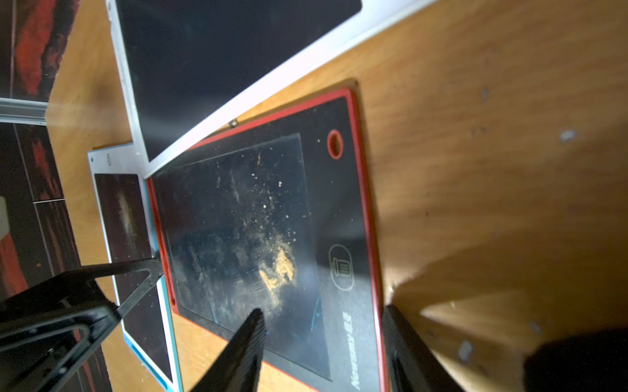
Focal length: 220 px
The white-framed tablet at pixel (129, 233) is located 11in from the end effector's fingertips.
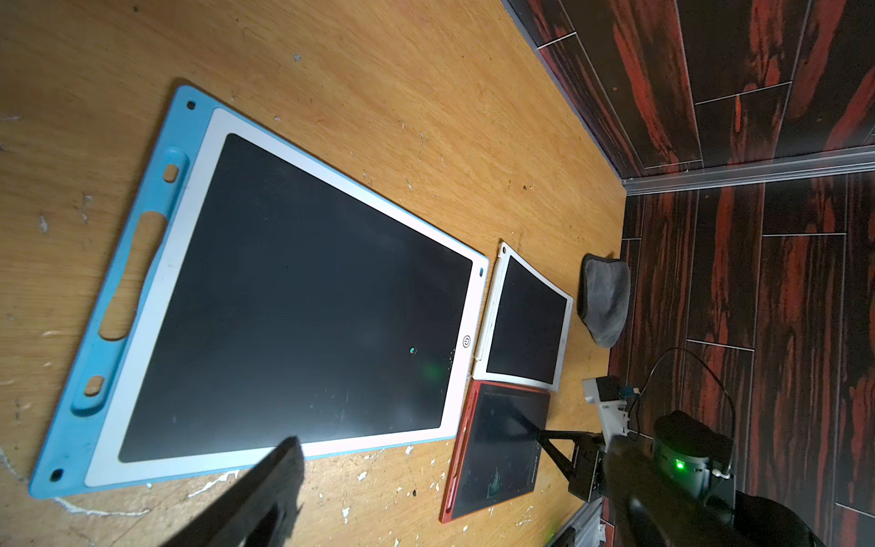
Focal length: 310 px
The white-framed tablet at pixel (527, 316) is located 15in from the end effector's fingertips.
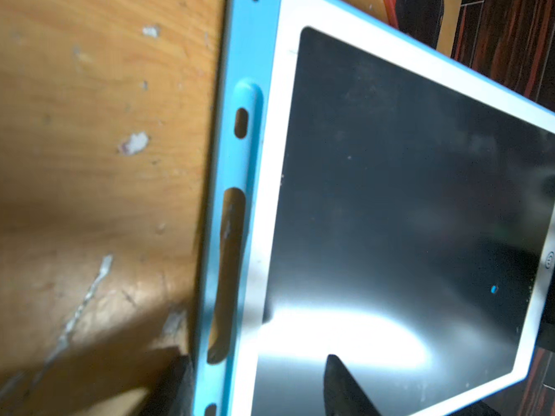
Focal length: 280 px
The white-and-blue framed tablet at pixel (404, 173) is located 4in from the end effector's fingertips.
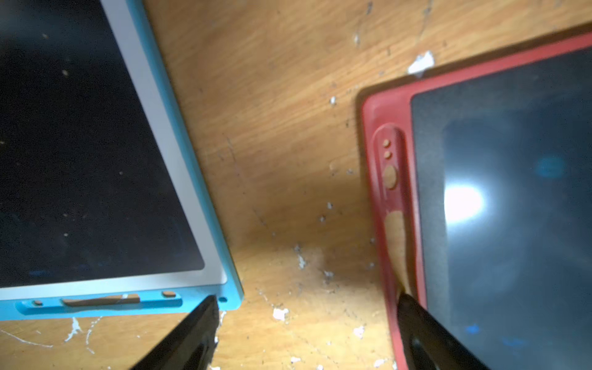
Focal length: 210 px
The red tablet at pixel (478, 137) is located 4in from the end effector's fingertips.
